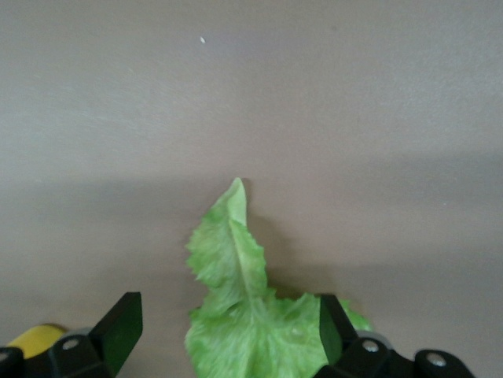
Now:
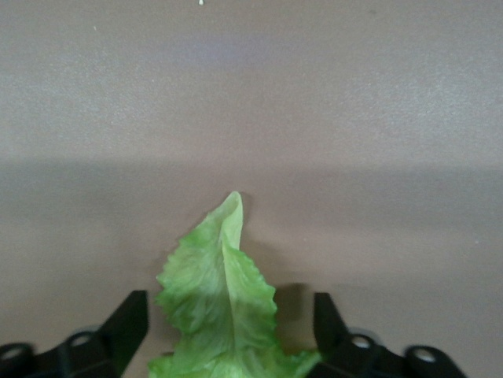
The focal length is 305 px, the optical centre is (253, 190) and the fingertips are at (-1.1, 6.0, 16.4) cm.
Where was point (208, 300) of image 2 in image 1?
[225, 262]
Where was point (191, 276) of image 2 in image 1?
[211, 244]
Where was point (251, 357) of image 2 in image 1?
[259, 303]
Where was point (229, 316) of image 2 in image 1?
[241, 274]
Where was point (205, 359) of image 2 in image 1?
[228, 307]
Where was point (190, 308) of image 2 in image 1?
[213, 268]
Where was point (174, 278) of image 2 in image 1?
[198, 246]
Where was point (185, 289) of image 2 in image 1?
[208, 254]
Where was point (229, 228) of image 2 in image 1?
[234, 206]
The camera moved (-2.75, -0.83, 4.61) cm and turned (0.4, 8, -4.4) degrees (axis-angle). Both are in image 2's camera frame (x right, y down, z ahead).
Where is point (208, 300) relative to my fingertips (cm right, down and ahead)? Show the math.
Match in image 1: (225, 262)
Lens distortion: small
With the camera's turn undone = (225, 262) rotated by (-0.4, -8, 4.4) degrees = (175, 262)
Parallax in y = 262 − 300 = -38 px
Pixels from centre = 262 − 190 = 72 px
Depth = (focal length × move down − pixels from centre × move ahead) ÷ parallax = (305 × (-0.83) − 72 × 4.61) ÷ (-38) = (-253.15 − 331.92) ÷ (-38) = -585.07 ÷ (-38) = 15.4 cm
Right of the camera = (x − centre x) × depth ÷ focal length = (208 − 253) × 15.4 ÷ 305 = -2.3 cm
Down from the camera = (y − centre y) × depth ÷ focal length = (300 − 190) × 15.4 ÷ 305 = 5.6 cm
From the fingertips = (right, down, depth) − fingertips = (-2.3, 5.6, 15.4) − (-1.1, 6.0, 16.4) = (-1.2, -0.4, -1.0) cm
Would the fingertips close on that exact spot? yes
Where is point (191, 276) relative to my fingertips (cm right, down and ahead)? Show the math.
Match in image 1: (211, 244)
Lens distortion: small
With the camera's turn undone = (211, 244) rotated by (-0.4, -8, 4.4) degrees = (162, 243)
Parallax in y = 243 − 276 = -33 px
Pixels from centre = 243 − 190 = 53 px
Depth = (focal length × move down − pixels from centre × move ahead) ÷ parallax = (305 × (-0.83) − 53 × 4.61) ÷ (-33) = (-253.15 − 244.33) ÷ (-33) = -497.48 ÷ (-33) = 15.1 cm
Right of the camera = (x − centre x) × depth ÷ focal length = (191 − 253) × 15.1 ÷ 305 = -3.1 cm
Down from the camera = (y − centre y) × depth ÷ focal length = (276 − 190) × 15.1 ÷ 305 = 4.3 cm
From the fingertips = (right, down, depth) − fingertips = (-3.1, 4.3, 15.1) − (-1.1, 6.0, 16.4) = (-2.0, -1.7, -1.3) cm
Would the fingertips close on that exact spot? no
